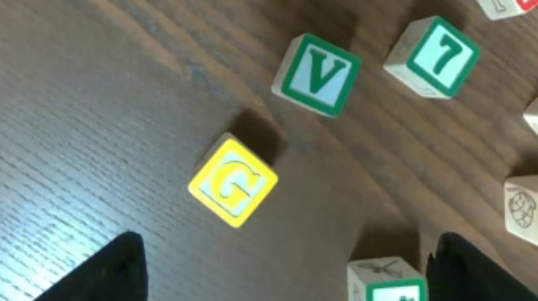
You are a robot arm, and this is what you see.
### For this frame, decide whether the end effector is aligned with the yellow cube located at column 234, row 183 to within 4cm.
No.

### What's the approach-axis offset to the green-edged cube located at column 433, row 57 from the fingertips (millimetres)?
154mm ahead.

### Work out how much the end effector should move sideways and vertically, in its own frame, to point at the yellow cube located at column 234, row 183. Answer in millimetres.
You'd move 22mm to the left and 69mm down.

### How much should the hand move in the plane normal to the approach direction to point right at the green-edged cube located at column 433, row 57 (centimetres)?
You'd move 7.1cm to the right and 2.5cm down.

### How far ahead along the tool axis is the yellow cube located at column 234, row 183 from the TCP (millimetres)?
About 114mm.

